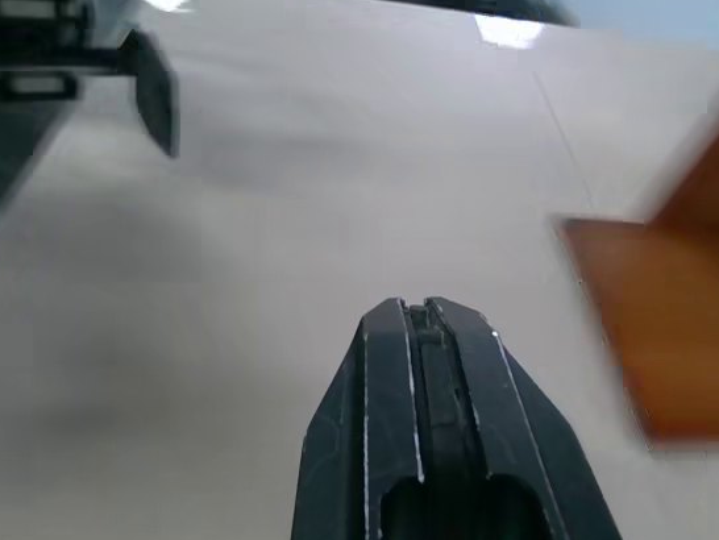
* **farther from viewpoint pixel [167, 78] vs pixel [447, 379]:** pixel [167, 78]
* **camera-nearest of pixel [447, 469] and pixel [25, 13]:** pixel [447, 469]
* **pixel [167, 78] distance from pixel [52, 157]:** 11.2 centimeters
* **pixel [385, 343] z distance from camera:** 7.4 centimeters
